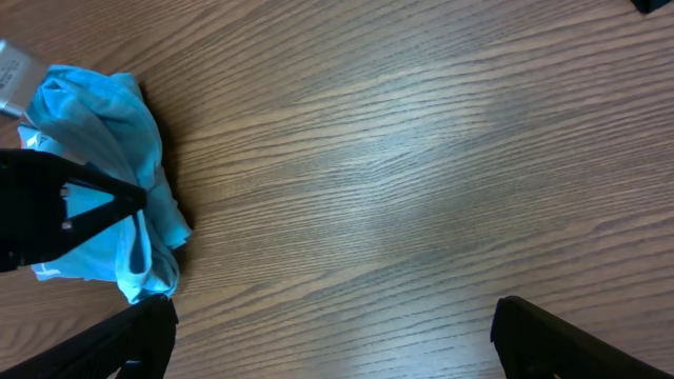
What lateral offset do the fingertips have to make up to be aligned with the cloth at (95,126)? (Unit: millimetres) For the cloth at (95,126): 212 millimetres left.
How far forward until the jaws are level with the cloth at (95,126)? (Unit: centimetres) That'd be 22.1 centimetres.
